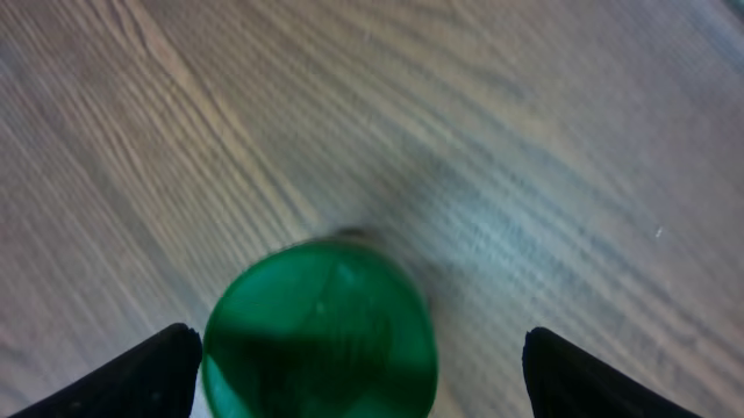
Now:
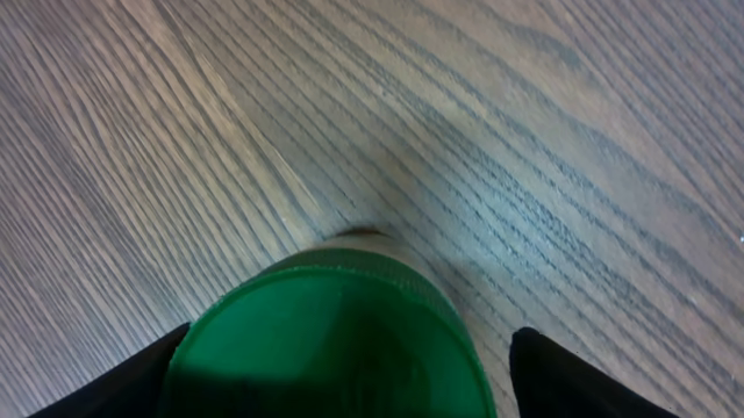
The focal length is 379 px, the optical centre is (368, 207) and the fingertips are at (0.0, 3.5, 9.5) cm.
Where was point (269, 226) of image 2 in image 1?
[275, 233]
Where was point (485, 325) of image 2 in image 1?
[456, 310]
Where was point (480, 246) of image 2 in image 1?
[450, 245]
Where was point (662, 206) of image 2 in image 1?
[595, 208]
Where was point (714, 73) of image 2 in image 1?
[630, 101]
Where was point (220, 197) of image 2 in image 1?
[234, 211]
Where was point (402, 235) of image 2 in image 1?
[386, 237]
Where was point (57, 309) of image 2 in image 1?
[97, 310]
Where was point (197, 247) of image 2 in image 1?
[215, 253]
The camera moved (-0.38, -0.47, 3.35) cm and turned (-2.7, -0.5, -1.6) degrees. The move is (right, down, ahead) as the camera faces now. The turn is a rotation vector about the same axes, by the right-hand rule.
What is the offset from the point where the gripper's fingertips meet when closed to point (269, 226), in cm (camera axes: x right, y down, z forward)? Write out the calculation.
Match in image 1: (275, 233)
Lens distortion: small
Corrected for the turn = (275, 233) rotated by (2.7, 0.5, 1.6) degrees = (278, 213)
Disparity in y = 213 - 226 = -13 px
Pixels from centre = 213 - 207 = 6 px
Depth = (focal length · move down - pixels from centre · move ahead) / disparity = (379 · (-0.47) - 6 · 3.35) / (-13) = (-178.13 - 20.1) / (-13) = -198.23 / (-13) = 15.2 cm
Right of the camera = (x - centre x) · depth / focal length = (269 - 368) · 15.2 / 379 = -4.0 cm
Down from the camera = (y - centre y) · depth / focal length = (226 - 207) · 15.2 / 379 = 0.8 cm
Offset = (right, down, depth) - fingertips = (-4.0, 0.8, 15.2) - (0.0, 3.5, 9.5) = (-4.0, -2.7, 5.7) cm
Would the fingertips close on that exact spot? no
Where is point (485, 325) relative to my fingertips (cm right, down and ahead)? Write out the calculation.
Match in image 1: (456, 310)
Lens distortion: small
Corrected for the turn = (456, 310) rotated by (2.7, 0.5, 1.6) degrees = (456, 294)
Disparity in y = 294 - 325 = -31 px
Pixels from centre = 294 - 207 = 87 px
Depth = (focal length · move down - pixels from centre · move ahead) / disparity = (379 · (-0.47) - 87 · 3.35) / (-31) = (-178.13 - 291.45) / (-31) = -469.58 / (-31) = 15.1 cm
Right of the camera = (x - centre x) · depth / focal length = (485 - 368) · 15.1 / 379 = 4.7 cm
Down from the camera = (y - centre y) · depth / focal length = (325 - 207) · 15.1 / 379 = 4.7 cm
Offset = (right, down, depth) - fingertips = (4.7, 4.7, 15.1) - (0.0, 3.5, 9.5) = (4.7, 1.2, 5.6) cm
Would the fingertips close on that exact spot? no
